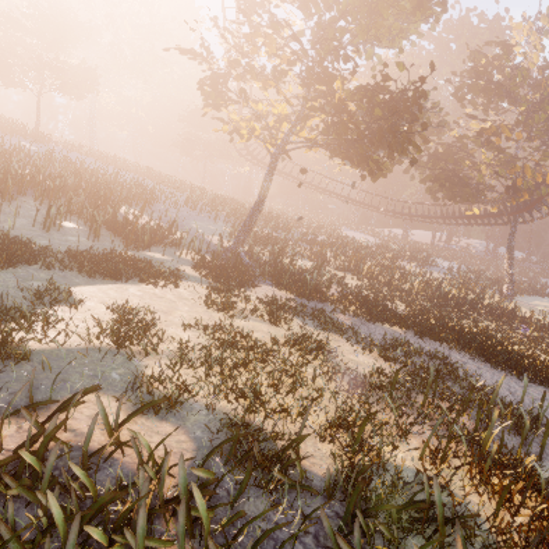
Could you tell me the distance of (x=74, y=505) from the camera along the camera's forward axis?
4.48 meters

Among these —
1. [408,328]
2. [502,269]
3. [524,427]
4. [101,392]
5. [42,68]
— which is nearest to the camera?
[101,392]

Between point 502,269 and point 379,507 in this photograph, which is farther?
point 502,269

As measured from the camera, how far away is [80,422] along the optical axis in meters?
6.22

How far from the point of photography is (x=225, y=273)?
1566cm

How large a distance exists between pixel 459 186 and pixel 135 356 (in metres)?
29.9

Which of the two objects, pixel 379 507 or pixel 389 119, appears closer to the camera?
pixel 379 507

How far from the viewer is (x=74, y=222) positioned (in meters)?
17.6

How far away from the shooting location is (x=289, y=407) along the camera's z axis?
7.75m

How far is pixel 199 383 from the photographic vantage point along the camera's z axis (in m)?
7.89

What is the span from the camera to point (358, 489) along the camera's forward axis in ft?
16.5

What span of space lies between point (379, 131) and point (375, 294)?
7.88m

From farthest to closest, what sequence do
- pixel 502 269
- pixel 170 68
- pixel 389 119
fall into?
pixel 502 269
pixel 170 68
pixel 389 119

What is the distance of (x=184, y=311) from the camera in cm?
1205

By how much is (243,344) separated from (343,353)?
3.08m

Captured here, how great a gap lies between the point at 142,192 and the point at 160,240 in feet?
29.4

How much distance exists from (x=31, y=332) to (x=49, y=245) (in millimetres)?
5784

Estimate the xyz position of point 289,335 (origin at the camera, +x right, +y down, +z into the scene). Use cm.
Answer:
(42, 161, 1186)

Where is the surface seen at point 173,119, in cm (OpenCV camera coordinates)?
(-1772, -2766, 8038)

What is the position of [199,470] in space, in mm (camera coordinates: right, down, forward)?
(-823, 2207, 5109)

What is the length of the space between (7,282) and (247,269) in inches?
382

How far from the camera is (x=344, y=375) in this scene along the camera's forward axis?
1039 centimetres

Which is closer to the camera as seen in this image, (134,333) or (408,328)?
(134,333)
